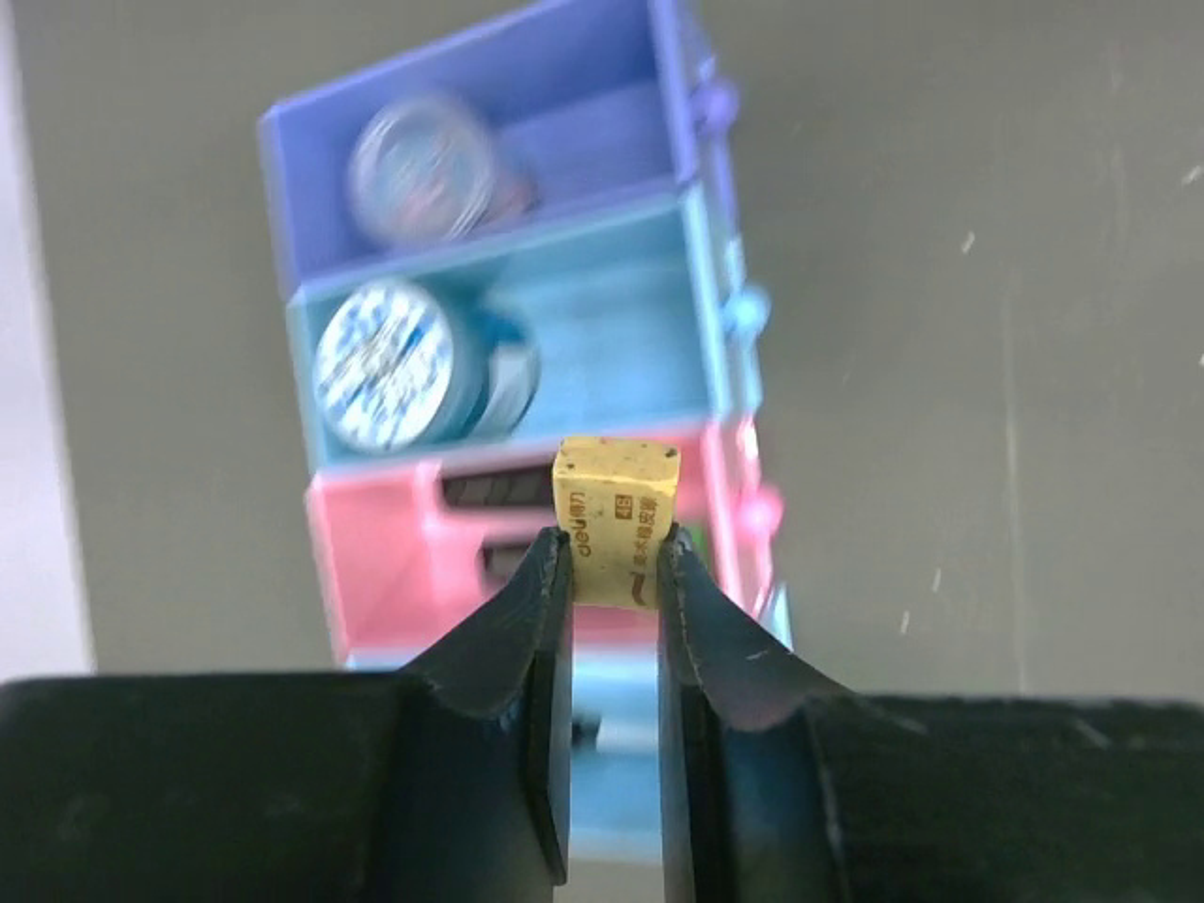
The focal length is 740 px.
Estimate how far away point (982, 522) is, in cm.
28.2
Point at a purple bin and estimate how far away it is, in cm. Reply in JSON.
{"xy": [584, 85], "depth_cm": 30.1}
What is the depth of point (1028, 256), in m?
0.269
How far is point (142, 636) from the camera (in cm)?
43.9
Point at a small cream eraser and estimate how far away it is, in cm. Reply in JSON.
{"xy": [612, 484], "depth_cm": 13.2}
